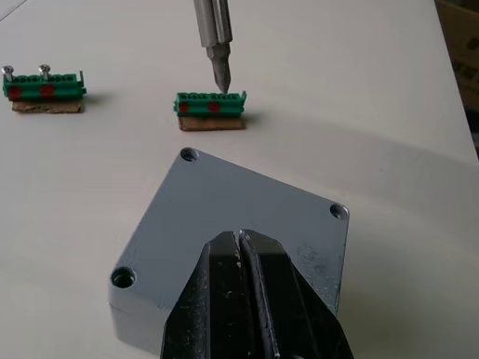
Prompt: How long would the small green component near 189,104 be if I held it up to a ruler? Answer in a sentence.
Response: Judging from the image, the small green component near 189,104 is about 5 cm long.

Prompt: please estimate depth for the small green component near 189,104
Answer in a sentence.
Response: The small green component near 189,104 lies at roughly 24 cm from the camera.

Prompt: Does the small green component near 189,104 measure less than 3 cm from side to side?
Response: yes

